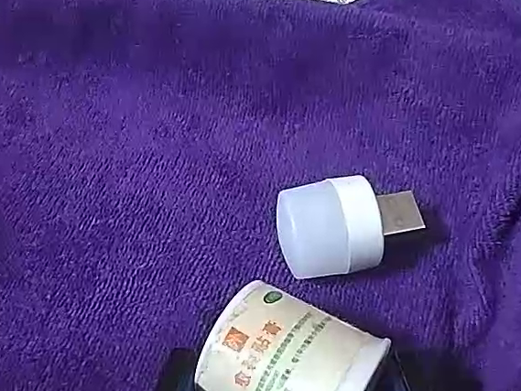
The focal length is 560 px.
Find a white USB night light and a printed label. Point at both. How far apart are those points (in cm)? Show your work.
White USB night light: at (342, 223), depth ≈ 12.6 cm
Printed label: at (292, 374), depth ≈ 10.0 cm
Offset in the image plane ≈ 3.0 cm
Depth offset = 12.6 - 10.0 = 2.6 cm
Straight-line distance = sqrt(offset in the image plane^2 + depth offset^2) = sqrt(3.0^2 + 2.6^2) = 4.0 cm
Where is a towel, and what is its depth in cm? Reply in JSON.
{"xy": [8, 242], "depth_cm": 14.7}
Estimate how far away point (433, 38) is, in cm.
14.6
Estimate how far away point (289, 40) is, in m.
0.157
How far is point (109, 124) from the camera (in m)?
0.169
